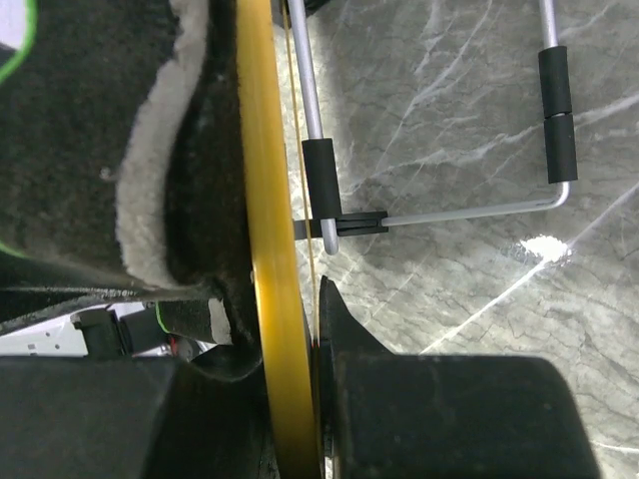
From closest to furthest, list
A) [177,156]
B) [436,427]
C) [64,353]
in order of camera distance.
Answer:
[436,427] < [177,156] < [64,353]

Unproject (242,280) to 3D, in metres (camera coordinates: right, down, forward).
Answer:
(-0.013, 0.007, 0.068)

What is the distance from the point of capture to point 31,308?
74mm

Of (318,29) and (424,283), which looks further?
(318,29)

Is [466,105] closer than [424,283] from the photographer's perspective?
Yes

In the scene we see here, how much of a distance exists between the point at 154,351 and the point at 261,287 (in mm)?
605

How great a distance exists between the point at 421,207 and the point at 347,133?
0.238 feet

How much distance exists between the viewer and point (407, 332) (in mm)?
252

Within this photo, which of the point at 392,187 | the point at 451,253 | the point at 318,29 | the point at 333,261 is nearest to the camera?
the point at 451,253

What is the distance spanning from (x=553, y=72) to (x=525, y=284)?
9.5cm

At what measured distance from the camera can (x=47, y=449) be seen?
0.030 metres

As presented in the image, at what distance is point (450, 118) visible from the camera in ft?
0.657

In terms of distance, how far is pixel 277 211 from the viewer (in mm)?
64

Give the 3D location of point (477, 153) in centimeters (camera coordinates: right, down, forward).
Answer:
(7.8, -4.3, 19.3)

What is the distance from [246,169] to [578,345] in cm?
17.9

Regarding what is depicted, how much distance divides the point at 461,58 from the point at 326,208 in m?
0.099

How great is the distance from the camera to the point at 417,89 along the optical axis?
0.694ft

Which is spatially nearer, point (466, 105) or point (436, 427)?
point (436, 427)

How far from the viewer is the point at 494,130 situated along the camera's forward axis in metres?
0.184

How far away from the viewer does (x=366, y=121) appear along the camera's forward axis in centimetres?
24.3

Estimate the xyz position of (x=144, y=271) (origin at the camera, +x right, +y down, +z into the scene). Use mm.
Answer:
(-25, 5, 58)

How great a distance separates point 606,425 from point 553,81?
15.2 cm

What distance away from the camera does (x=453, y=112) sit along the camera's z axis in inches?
7.80
